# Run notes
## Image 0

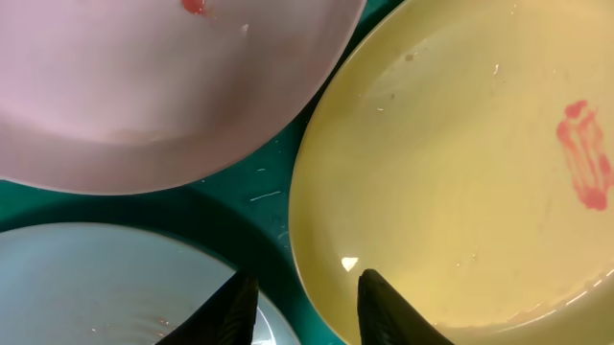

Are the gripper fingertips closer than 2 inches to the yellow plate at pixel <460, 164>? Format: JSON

{"result": false}

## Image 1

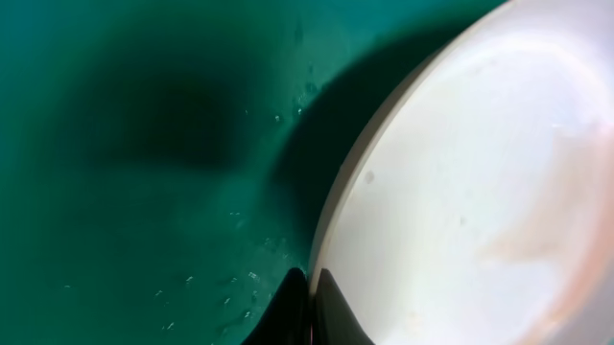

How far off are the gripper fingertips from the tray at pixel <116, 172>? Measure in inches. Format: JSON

{"result_in": 3.3}

